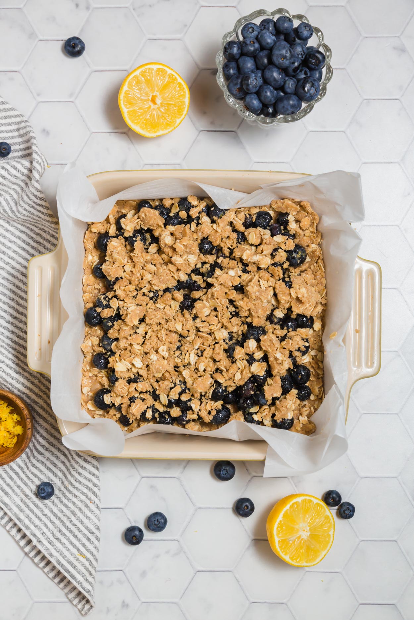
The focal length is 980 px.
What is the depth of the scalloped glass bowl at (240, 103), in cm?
86.0
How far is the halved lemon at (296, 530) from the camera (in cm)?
86.2
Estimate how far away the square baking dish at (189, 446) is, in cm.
83.3
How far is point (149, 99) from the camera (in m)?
0.86
